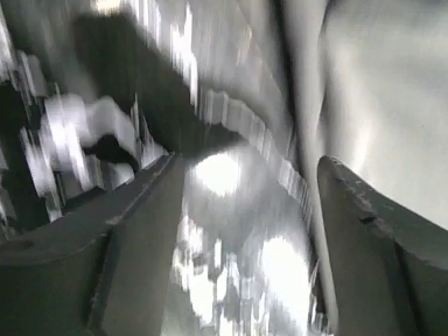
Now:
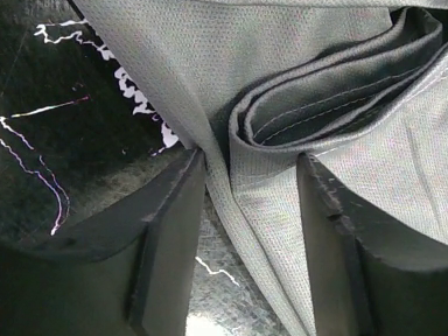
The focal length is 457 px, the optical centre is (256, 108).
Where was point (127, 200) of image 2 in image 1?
on the gripper
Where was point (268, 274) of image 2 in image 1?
out of view
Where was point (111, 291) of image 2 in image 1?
on the gripper
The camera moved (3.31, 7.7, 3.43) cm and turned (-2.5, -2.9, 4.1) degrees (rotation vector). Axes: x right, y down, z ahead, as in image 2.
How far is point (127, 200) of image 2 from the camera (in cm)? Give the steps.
In image 1: it moves with the camera, so can't triangulate
Depth by eye ≈ 10.0 cm
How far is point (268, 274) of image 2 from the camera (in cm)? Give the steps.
In image 1: out of view, so can't triangulate
Depth by eye ≈ 18.3 cm
